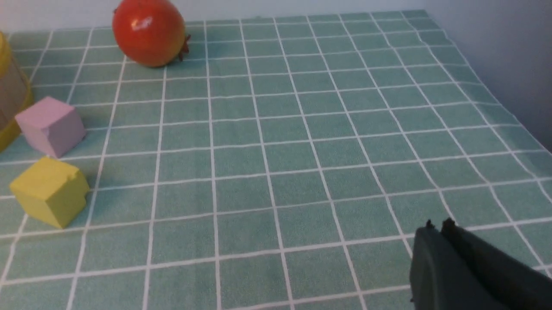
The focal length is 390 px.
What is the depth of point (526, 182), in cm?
35.5
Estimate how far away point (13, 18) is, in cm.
49.3
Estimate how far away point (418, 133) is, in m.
0.399
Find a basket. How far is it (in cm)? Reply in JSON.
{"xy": [16, 93], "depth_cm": 36.9}
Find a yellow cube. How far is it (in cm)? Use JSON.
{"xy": [50, 187], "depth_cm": 28.4}
